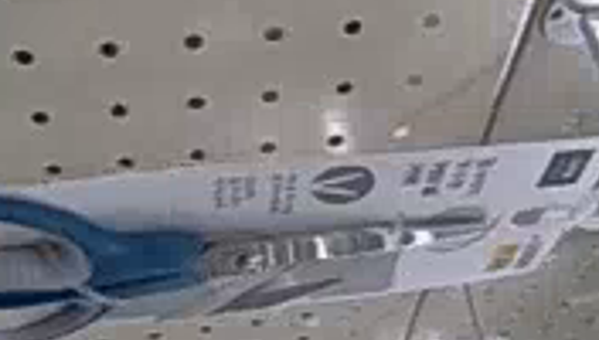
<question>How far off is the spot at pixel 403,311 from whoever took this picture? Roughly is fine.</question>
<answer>17in</answer>
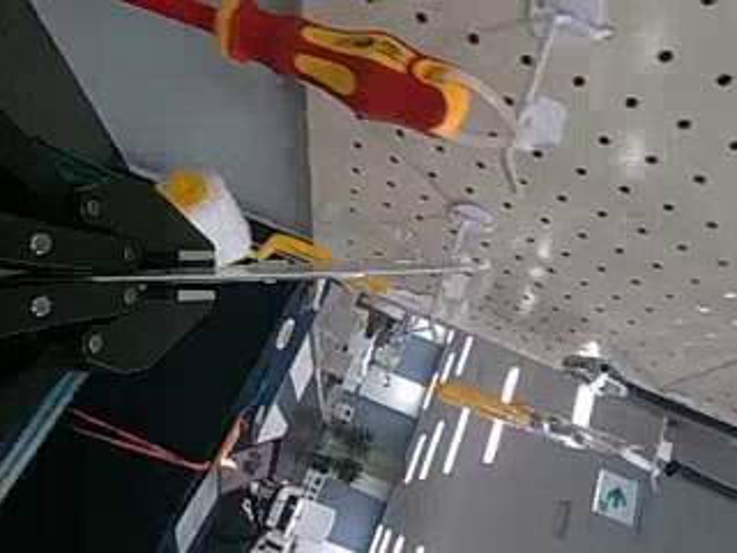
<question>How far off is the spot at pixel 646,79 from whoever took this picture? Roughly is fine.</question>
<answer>9in</answer>
